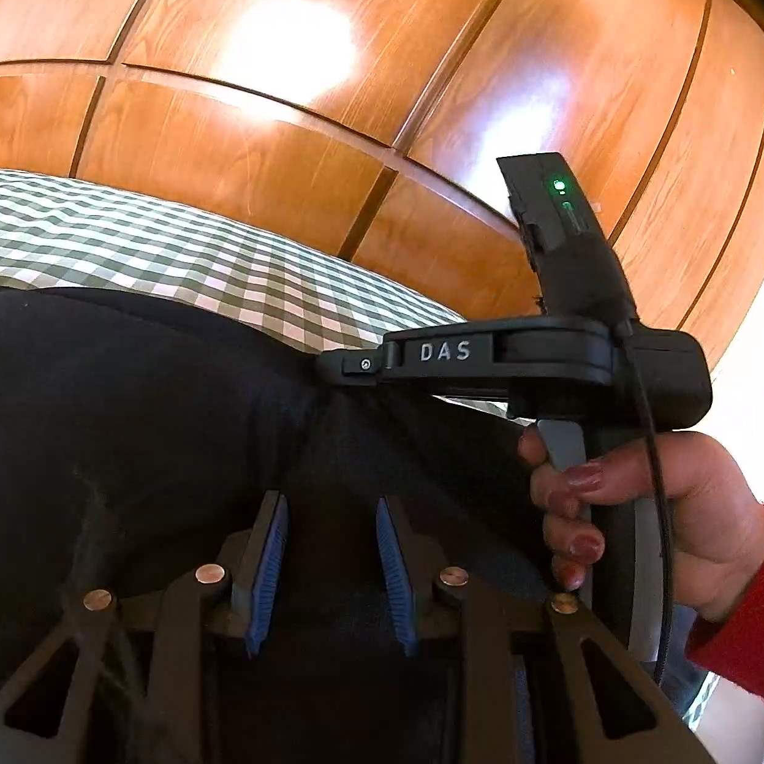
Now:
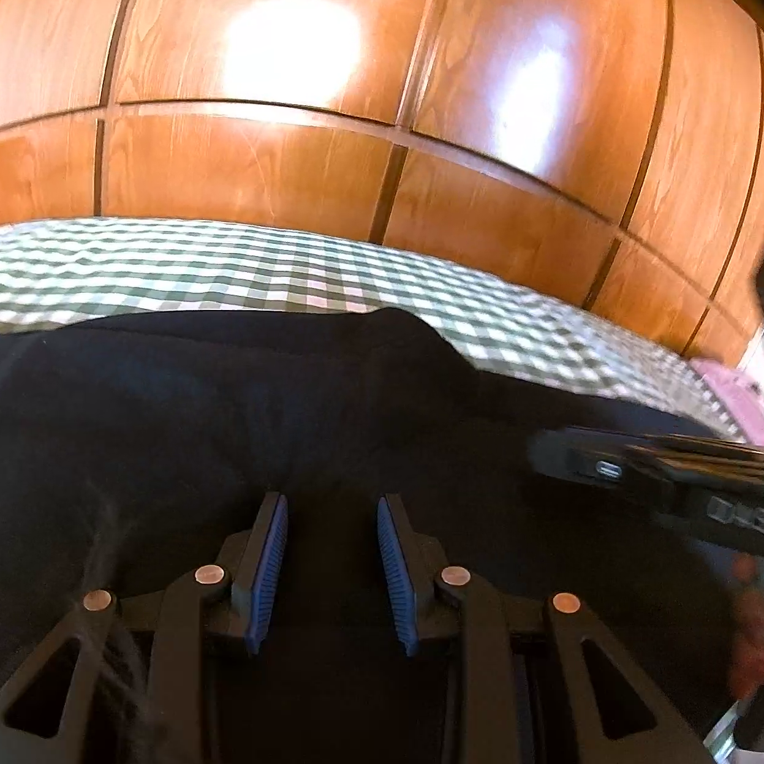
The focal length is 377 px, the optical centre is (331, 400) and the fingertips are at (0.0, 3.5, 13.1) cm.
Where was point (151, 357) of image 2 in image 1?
[137, 340]
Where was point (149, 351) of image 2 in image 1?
[134, 334]
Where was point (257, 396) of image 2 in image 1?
[248, 396]
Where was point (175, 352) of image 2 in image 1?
[163, 339]
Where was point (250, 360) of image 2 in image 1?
[243, 363]
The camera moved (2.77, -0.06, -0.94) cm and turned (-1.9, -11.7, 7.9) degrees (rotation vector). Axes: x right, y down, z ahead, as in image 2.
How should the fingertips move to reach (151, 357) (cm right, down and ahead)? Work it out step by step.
Same point in image 1: (137, 340)
Lens distortion: large, but it mostly cancels out here
Corrected for the turn = (137, 340) rotated by (1.9, 11.7, -7.9) degrees = (219, 353)
Disparity in x = 219 - 151 = 68 px
Pixels from centre = 219 - 331 = -112 px
Depth = (focal length * move right - pixels from centre * move ahead) / disparity = (377 * 2.77 - (-112) * (-0.94)) / 68 = (1044.29 - 105.28) / 68 = 939.01 / 68 = 13.8 cm
Right of the camera: about -7.2 cm
Down from the camera: about -1.7 cm
Offset = (right, down, depth) - fingertips = (-7.2, -1.7, 13.8) - (0.0, 3.5, 13.1) = (-7.2, -5.2, 0.7) cm
Between the fingers? no
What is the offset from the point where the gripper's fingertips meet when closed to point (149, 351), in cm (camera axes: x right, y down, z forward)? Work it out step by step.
Same point in image 1: (134, 334)
Lens distortion: large, but it mostly cancels out here
Corrected for the turn = (134, 334) rotated by (1.9, 11.7, -7.9) degrees = (216, 348)
Disparity in x = 216 - 149 = 67 px
Pixels from centre = 216 - 331 = -115 px
Depth = (focal length * move right - pixels from centre * move ahead) / disparity = (377 * 2.77 - (-115) * (-0.94)) / 67 = (1044.29 - 108.1) / 67 = 936.19 / 67 = 14.0 cm
Right of the camera: about -7.5 cm
Down from the camera: about -1.9 cm
Offset = (right, down, depth) - fingertips = (-7.5, -1.9, 14.0) - (0.0, 3.5, 13.1) = (-7.5, -5.4, 0.9) cm
Between the fingers? no
